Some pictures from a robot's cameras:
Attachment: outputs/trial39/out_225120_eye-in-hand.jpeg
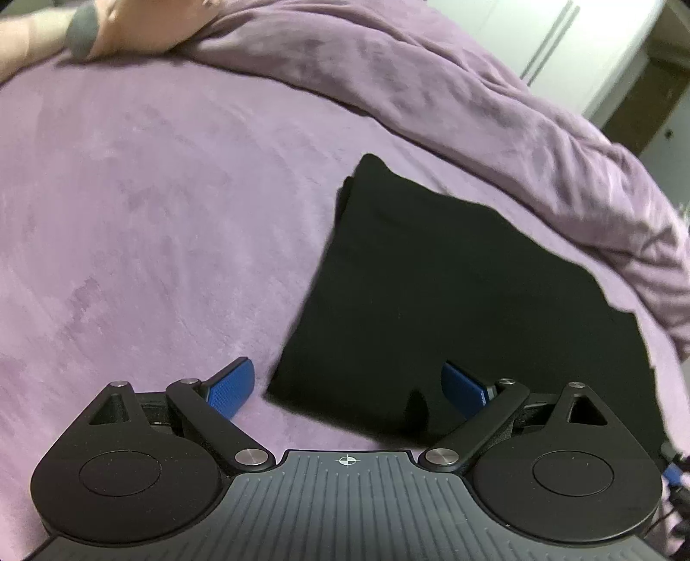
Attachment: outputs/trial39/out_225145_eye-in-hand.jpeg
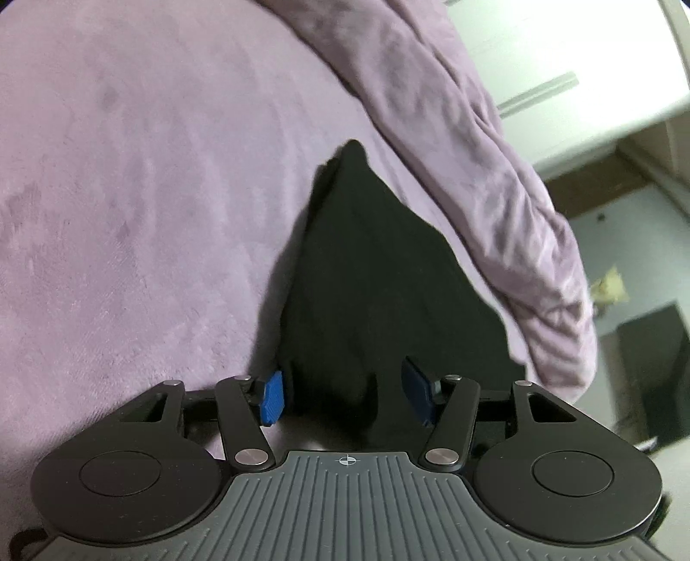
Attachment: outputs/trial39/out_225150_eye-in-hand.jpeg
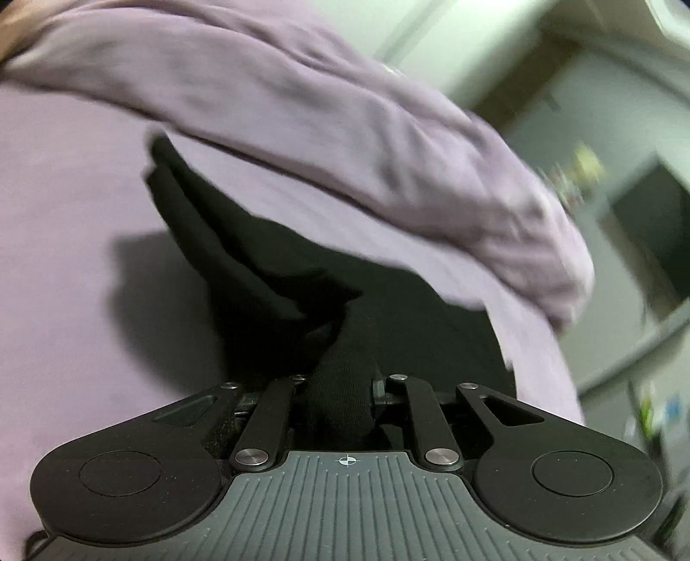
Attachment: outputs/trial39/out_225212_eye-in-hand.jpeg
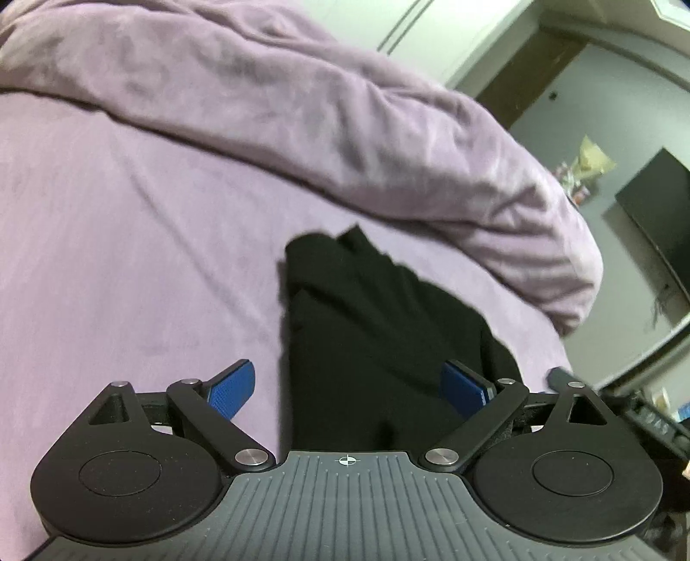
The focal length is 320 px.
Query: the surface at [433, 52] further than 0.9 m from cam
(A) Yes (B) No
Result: A
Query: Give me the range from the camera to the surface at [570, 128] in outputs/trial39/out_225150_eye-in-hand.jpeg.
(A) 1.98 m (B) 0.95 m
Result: A
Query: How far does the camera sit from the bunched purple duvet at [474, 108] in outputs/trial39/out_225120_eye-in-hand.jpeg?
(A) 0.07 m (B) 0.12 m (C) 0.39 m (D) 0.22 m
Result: C
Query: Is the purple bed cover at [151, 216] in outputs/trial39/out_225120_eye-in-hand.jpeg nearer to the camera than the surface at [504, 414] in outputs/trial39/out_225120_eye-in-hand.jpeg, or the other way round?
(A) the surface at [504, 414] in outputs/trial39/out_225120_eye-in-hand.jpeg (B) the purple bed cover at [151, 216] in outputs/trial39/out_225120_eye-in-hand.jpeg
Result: A
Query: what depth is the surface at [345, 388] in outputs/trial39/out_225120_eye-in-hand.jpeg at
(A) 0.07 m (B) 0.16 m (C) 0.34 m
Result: B
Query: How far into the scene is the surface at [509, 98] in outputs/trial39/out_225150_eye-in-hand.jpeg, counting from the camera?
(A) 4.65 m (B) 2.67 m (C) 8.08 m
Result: B
